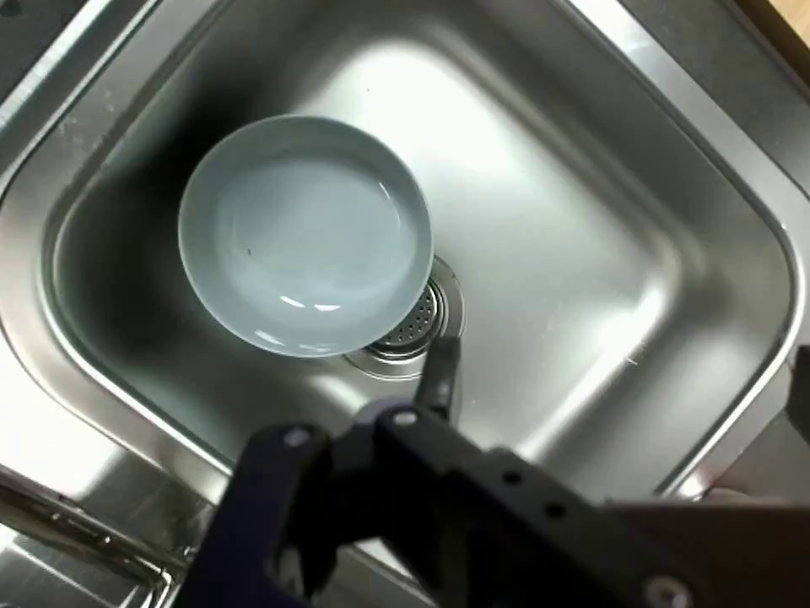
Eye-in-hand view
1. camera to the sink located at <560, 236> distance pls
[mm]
551mm
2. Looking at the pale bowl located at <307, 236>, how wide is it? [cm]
18.2cm
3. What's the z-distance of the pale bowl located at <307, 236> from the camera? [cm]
51.7cm
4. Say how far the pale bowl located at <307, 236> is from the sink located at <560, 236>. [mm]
218mm
